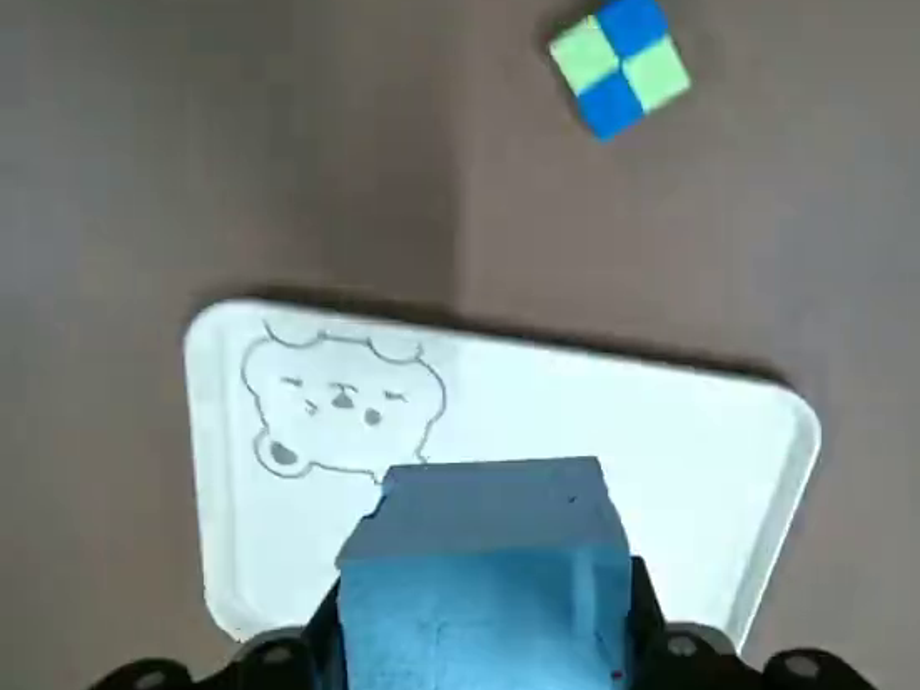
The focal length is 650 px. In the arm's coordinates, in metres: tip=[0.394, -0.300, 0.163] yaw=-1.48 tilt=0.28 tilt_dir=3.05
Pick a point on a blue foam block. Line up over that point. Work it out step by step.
Blue foam block: at (485, 592)
Spot straight below the gripper: (501, 578)
Gap right in the picture: about 0.001 m
Gap up in the picture: about 0.022 m (measured parallel to the ground, though from here the point appears below the landing spot)
Picture right, in the arm's axes = (cos(yaw), sin(yaw)) = (cos(-1.48), sin(-1.48)) = (0.091, -0.996)
Picture up, in the arm's axes = (-sin(yaw), cos(yaw)) = (0.996, 0.091)
Move = gap right * picture right + gap up * picture up = 0.001 * (0.091, -0.996) + 0.022 * (0.996, 0.091) = (0.022, 0.001) m
Goal = tip + move = (0.394, -0.300) + (0.022, 0.001) = (0.416, -0.299) m
Length of the move = sqrt(0.022^2 + 0.001^2) = 0.022 m
Lined up already (within 0.02 m)? 0.022 >= 0.02, so no
